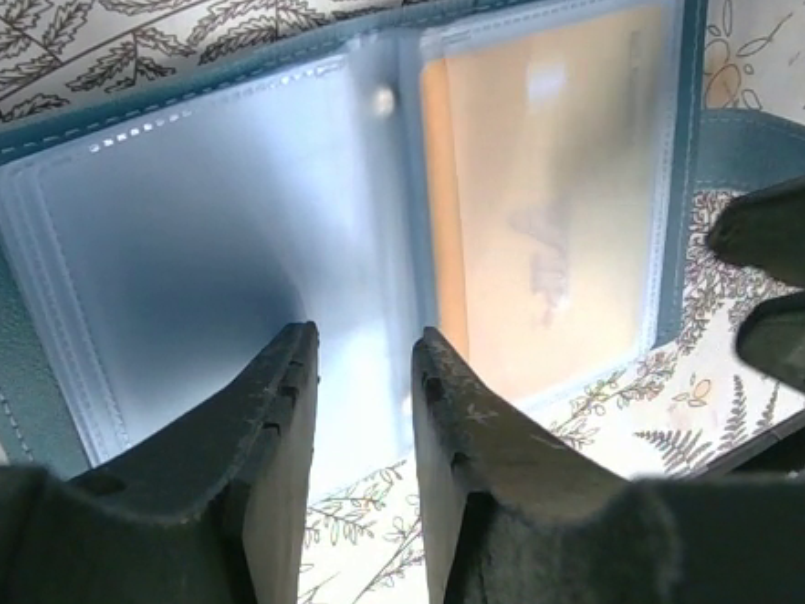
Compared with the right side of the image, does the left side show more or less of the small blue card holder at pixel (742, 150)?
Less.
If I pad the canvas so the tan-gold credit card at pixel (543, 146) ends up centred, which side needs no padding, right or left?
Left.
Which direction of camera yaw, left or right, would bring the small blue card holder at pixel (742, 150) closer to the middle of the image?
Right.
